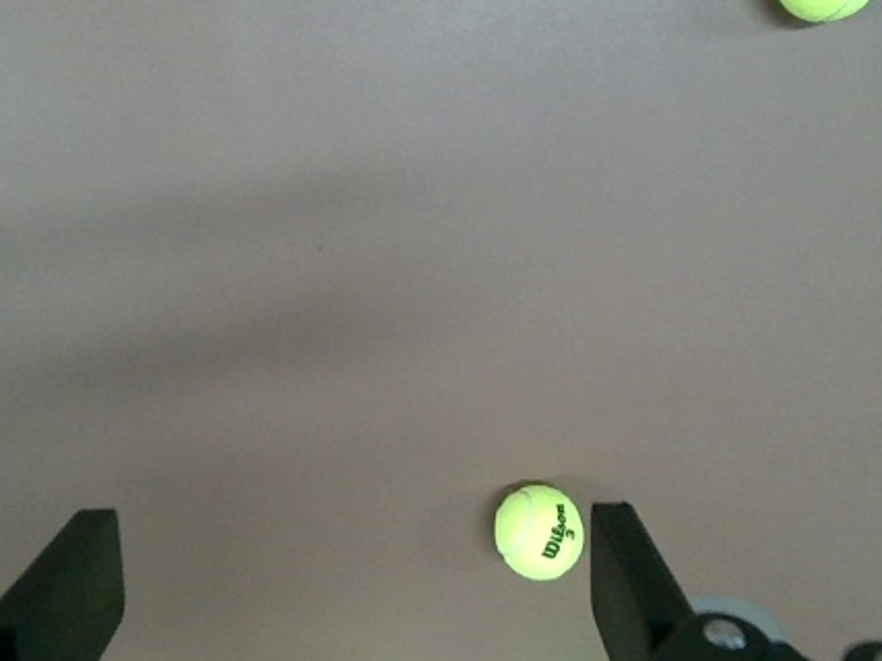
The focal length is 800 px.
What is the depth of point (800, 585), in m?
0.658
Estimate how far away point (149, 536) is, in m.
0.648
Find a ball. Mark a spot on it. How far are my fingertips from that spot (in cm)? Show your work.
Where the fingertips would meet: at (357, 517), depth: about 16.4 cm
Ball: at (540, 531), depth: about 58.8 cm
Forward = object depth - fingertip depth = 58.8 - 16.4 = 42.4 cm
Right of the fingertips: about 10.7 cm
Down from the fingertips: about 16.6 cm
Total distance = sqrt(forward^2 + right^2 + down^2) = sqrt(42.4^2 + 10.7^2 + 16.6^2) = 46.8 cm
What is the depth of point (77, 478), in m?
0.637
